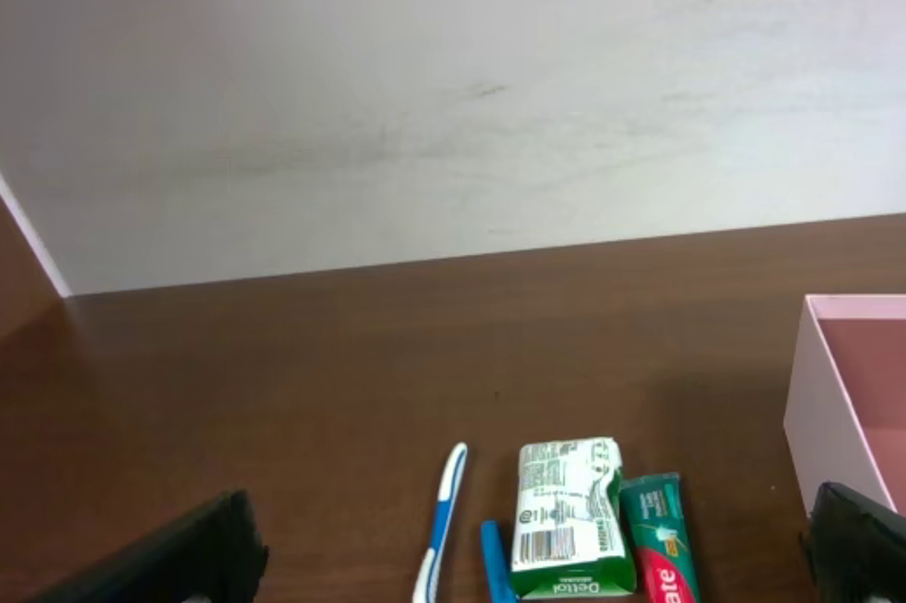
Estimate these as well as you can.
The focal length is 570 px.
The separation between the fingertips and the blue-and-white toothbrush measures 0.199 m.
